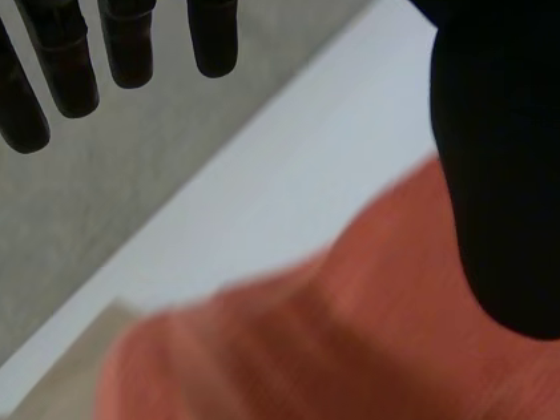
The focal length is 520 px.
From this vantage point, how far off is the spot at [23, 351]?
Answer:
Around 55.8 cm
which of the spot at [311, 173] and the spot at [276, 17] does the camera see from farther away
Answer:
The spot at [276, 17]
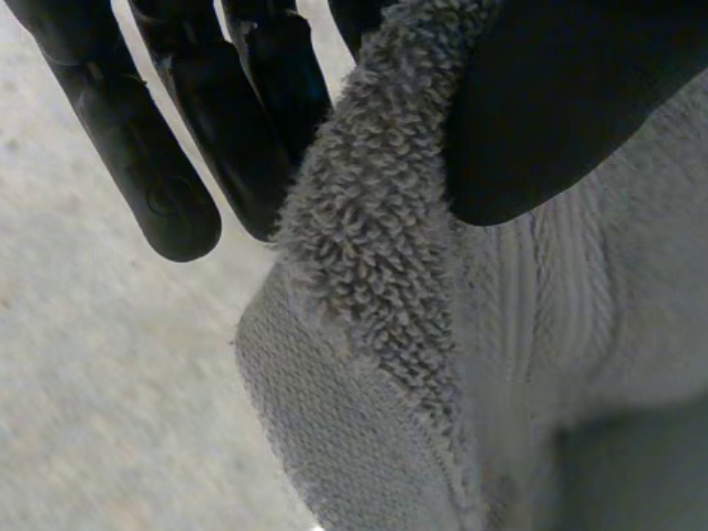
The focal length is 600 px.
From this vantage point, how far off is the spot at [28, 84]?
Answer:
Around 59.1 cm
